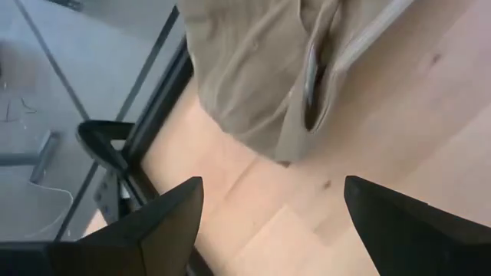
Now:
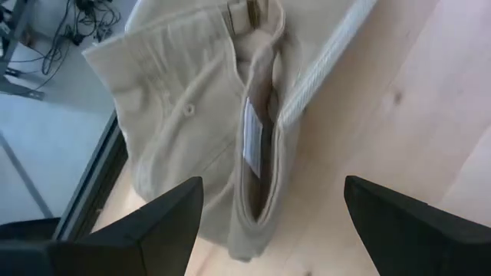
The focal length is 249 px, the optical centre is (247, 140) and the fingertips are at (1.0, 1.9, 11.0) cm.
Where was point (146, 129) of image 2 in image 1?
[211, 57]
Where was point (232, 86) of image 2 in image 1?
[294, 29]
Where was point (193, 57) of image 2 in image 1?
out of view
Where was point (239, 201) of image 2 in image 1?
[296, 115]
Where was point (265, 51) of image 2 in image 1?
[332, 4]
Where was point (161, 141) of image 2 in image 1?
[228, 69]
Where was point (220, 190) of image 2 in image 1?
[270, 115]
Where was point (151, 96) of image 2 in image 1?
[218, 29]
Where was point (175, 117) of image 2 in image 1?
[242, 50]
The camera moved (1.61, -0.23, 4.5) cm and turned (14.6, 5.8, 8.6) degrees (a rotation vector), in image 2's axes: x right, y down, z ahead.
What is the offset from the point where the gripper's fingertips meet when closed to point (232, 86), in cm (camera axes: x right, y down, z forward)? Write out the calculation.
Match in image 1: (294, 29)
Lens distortion: small
With the camera's turn undone = (294, 29) rotated by (-14.6, -5.8, -8.6) degrees = (255, 96)
Disparity in x = 255 − 232 = 23 px
Pixels from centre = 255 − 247 = 8 px
Depth = (focal length × move right − pixels from centre × move ahead) ÷ disparity = (249 × 1.61 − 8 × 4.5) ÷ 23 = (400.89 − 36) ÷ 23 = 364.89 ÷ 23 = 15.9 cm
Right of the camera = (x − centre x) × depth ÷ focal length = (232 − 247) × 15.9 ÷ 249 = -1.0 cm
Down from the camera = (y − centre y) × depth ÷ focal length = (86 − 140) × 15.9 ÷ 249 = -3.4 cm
From the fingertips = (right, down, depth) − fingertips = (-1.0, -3.4, 15.9) − (1.0, 1.9, 11.0) = (-2.0, -5.3, 4.9) cm
Would closing now pinch that exact spot? no
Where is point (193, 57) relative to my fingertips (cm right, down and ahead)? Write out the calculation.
Match in image 1: out of view, so can't triangulate
Estimated depth ≈ 17.7 cm
Right of the camera = (x − centre x) × depth ÷ focal length = (193 − 247) × 17.7 ÷ 249 = -3.8 cm
Down from the camera = (y − centre y) × depth ÷ focal length = (57 − 140) × 17.7 ÷ 249 = -5.9 cm
From the fingertips = (right, down, depth) − fingertips = (-3.8, -5.9, 17.7) − (1.0, 1.9, 11.0) = (-4.8, -7.8, 6.7) cm
Would closing now pinch that exact spot? no
